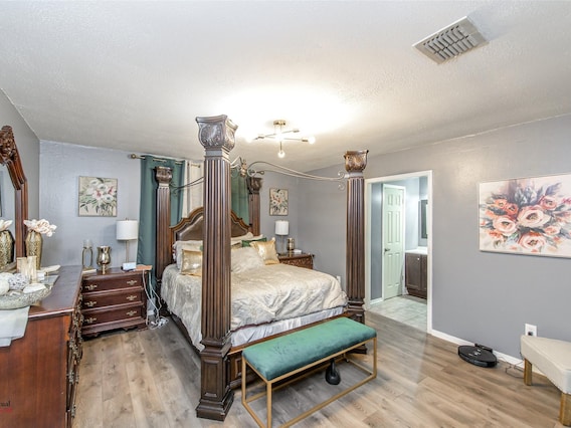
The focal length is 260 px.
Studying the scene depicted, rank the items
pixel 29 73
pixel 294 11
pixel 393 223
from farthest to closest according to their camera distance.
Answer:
pixel 393 223, pixel 29 73, pixel 294 11

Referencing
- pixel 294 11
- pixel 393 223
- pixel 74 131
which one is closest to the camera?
pixel 294 11

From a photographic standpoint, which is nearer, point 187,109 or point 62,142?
point 187,109

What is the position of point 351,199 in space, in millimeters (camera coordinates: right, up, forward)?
(717, 160, 2925)

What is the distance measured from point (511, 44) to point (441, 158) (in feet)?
6.69

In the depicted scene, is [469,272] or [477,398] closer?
[477,398]

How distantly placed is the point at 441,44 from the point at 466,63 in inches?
13.0

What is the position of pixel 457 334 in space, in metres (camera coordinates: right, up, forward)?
(2.06, -1.44, 3.25)

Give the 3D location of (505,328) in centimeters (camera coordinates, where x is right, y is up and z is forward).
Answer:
(231, -120, 288)

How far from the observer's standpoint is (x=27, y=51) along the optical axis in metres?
1.44

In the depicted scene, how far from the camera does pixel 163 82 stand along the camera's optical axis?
180 centimetres

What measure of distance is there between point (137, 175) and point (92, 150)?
0.61 metres

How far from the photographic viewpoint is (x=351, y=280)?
2.93m

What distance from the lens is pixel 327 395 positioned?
223 centimetres

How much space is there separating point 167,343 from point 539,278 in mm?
3972

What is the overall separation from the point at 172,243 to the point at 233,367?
226cm

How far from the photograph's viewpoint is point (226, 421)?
189 centimetres

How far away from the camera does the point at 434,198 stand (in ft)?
11.3

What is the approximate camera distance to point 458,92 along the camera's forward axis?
205cm

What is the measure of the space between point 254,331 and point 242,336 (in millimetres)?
120

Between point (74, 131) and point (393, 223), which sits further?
point (393, 223)

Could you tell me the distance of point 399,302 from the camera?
4771 millimetres

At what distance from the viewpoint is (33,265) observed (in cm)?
185
